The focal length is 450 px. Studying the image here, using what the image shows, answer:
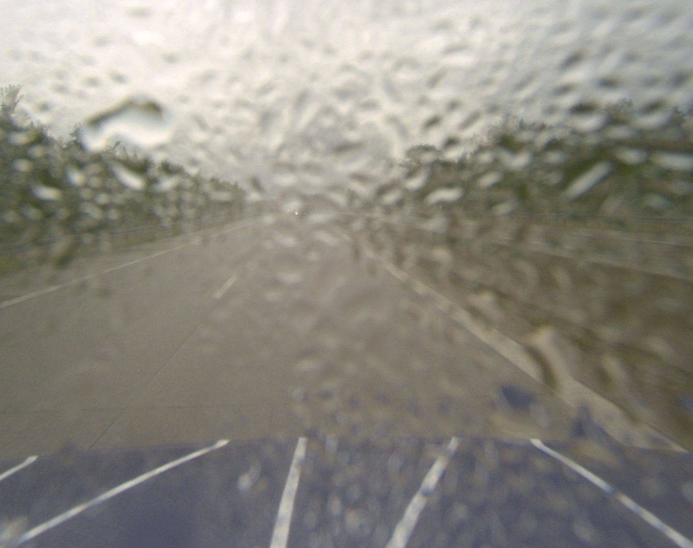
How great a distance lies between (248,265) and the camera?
12.8 m

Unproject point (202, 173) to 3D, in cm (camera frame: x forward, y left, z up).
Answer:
(4550, 1536, 1057)

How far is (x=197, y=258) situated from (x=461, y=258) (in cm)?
911

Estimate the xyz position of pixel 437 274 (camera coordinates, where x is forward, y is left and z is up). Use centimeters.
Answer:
(1080, -203, 4)

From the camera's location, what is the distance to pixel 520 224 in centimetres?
3339

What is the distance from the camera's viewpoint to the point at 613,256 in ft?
47.3

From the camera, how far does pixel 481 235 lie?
23.8 meters

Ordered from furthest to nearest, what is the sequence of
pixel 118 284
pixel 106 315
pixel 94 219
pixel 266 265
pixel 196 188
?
pixel 196 188 > pixel 94 219 > pixel 266 265 > pixel 118 284 > pixel 106 315

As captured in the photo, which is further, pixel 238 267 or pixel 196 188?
pixel 196 188

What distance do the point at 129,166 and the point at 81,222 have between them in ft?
35.3

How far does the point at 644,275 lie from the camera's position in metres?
11.0

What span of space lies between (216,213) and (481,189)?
1196 inches

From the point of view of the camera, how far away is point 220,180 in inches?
2341

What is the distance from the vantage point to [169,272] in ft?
39.1

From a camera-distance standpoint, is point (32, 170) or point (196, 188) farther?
point (196, 188)

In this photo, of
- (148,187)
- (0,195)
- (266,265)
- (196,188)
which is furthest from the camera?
(196,188)

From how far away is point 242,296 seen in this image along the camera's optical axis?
27.9ft

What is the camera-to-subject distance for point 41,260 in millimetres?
14913

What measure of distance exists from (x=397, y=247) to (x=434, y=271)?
173 inches

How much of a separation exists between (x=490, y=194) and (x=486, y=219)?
6.35 metres

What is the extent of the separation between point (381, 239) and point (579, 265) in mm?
7439

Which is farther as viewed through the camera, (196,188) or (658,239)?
(196,188)

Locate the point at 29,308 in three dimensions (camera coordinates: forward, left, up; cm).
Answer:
(766, 564, -62)
